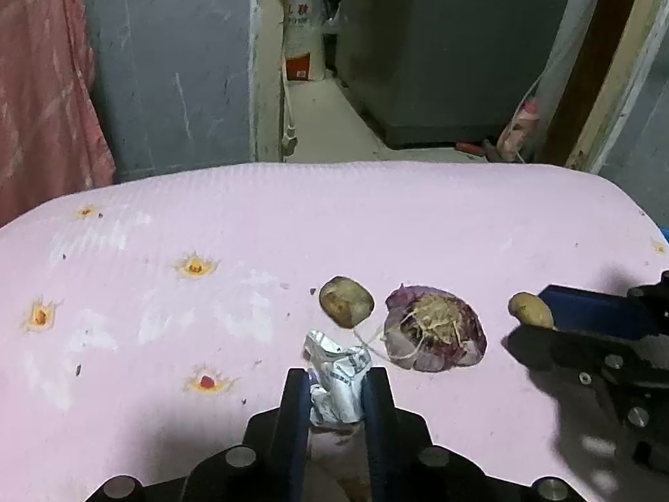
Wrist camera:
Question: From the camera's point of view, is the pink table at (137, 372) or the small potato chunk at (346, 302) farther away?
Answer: The small potato chunk.

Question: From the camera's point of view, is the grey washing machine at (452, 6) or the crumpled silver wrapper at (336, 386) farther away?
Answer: The grey washing machine.

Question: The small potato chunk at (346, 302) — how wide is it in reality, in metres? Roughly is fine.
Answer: 0.02 metres

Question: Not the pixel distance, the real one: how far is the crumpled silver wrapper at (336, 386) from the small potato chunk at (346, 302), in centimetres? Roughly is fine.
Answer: Close to 4 centimetres.

